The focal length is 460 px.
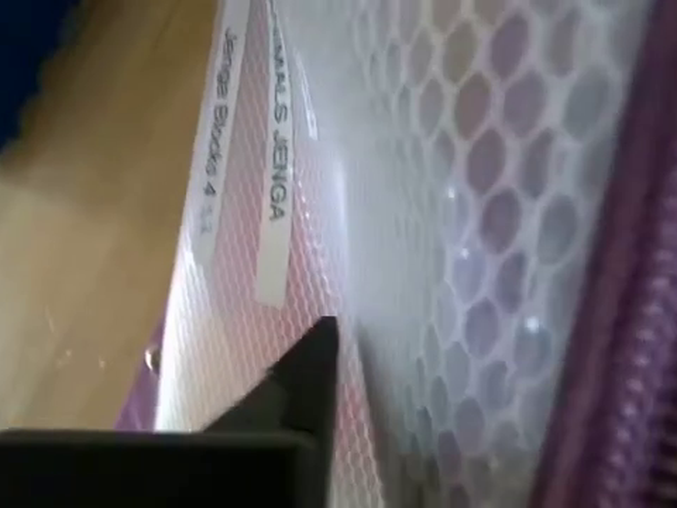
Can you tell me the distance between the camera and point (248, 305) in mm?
182

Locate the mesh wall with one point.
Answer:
(470, 282)

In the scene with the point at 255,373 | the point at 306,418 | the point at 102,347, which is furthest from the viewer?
the point at 102,347

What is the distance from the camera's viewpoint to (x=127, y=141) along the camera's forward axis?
0.826ft

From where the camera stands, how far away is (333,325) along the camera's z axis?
0.325 ft

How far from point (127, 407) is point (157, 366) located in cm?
2.9

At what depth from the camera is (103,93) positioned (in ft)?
0.867

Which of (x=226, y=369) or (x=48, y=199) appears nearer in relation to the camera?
(x=226, y=369)

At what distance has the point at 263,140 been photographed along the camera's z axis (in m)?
0.188

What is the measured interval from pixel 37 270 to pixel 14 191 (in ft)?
0.198

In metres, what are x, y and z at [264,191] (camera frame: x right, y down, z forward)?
(-0.030, -0.025, 0.184)

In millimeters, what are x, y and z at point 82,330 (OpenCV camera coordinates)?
(-145, 44, 247)

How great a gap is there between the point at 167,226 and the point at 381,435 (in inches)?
7.18

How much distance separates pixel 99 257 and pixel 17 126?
126 mm

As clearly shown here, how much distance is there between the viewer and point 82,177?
0.262m

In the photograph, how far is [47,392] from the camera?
252 mm

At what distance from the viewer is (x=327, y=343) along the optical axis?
0.288 ft

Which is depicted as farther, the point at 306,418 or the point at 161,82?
the point at 161,82
